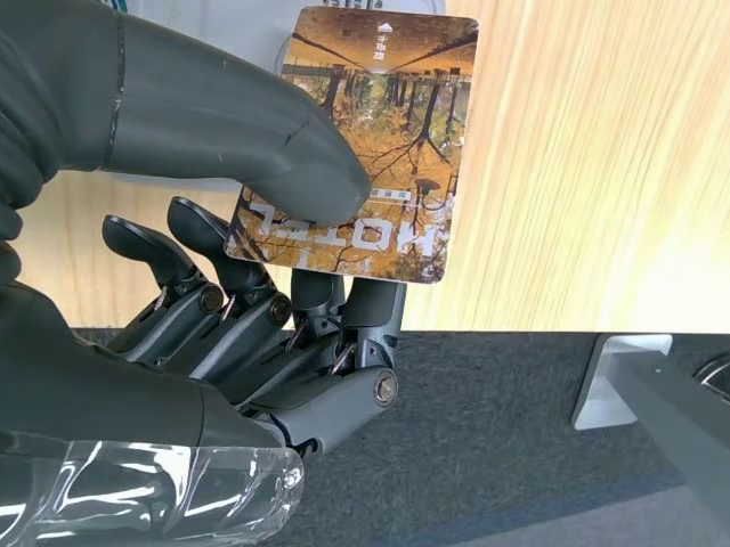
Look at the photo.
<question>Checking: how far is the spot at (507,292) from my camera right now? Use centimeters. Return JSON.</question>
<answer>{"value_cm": 28.4}</answer>
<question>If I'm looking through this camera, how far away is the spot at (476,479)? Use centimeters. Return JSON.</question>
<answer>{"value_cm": 142.6}</answer>
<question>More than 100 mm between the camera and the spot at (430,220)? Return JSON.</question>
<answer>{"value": true}</answer>
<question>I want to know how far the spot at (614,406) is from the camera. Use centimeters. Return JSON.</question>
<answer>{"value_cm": 149.3}</answer>
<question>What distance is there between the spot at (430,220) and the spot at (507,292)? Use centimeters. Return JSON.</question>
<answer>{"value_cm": 15.4}</answer>
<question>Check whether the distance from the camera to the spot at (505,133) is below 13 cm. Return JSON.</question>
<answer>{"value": false}</answer>
